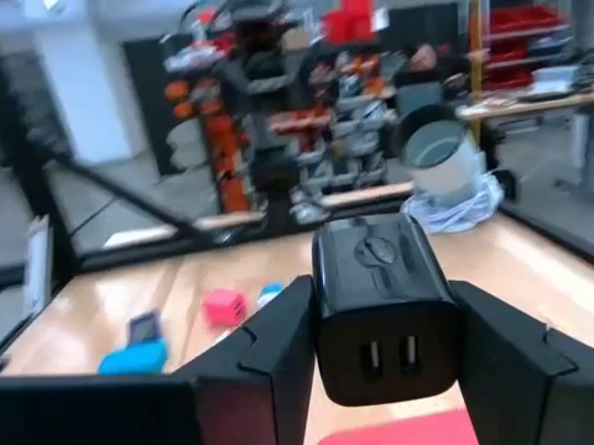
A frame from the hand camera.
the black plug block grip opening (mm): 30
